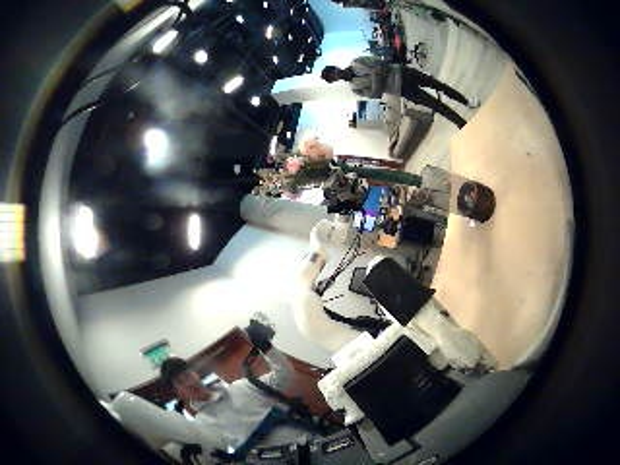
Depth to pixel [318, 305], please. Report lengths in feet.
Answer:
approximately 1.3 ft
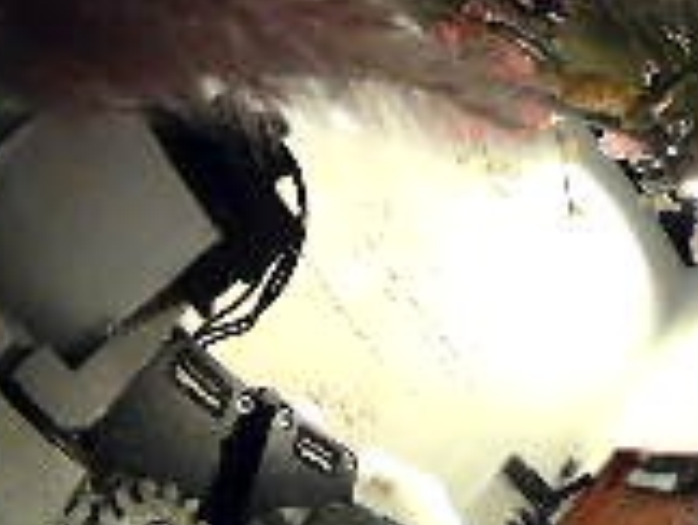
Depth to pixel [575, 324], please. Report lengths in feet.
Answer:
approximately 4.9 ft
